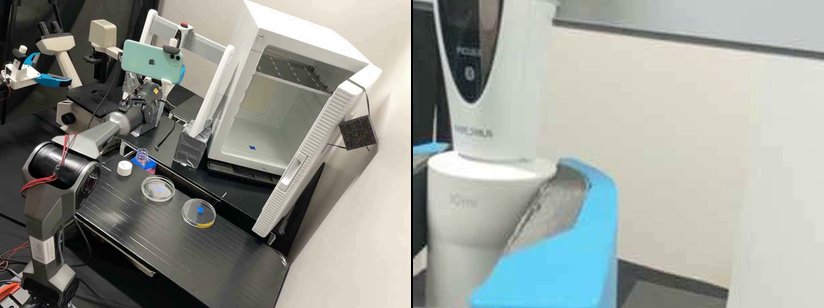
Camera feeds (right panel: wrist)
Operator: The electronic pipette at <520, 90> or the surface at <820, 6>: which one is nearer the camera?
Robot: The electronic pipette at <520, 90> is nearer the lens.
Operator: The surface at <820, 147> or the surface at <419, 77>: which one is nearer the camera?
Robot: The surface at <820, 147> is nearer the lens.
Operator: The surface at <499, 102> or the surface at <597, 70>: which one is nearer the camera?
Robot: The surface at <499, 102> is nearer the lens.
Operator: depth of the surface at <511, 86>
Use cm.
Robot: Roughly 12.4 cm from the viewpoint.
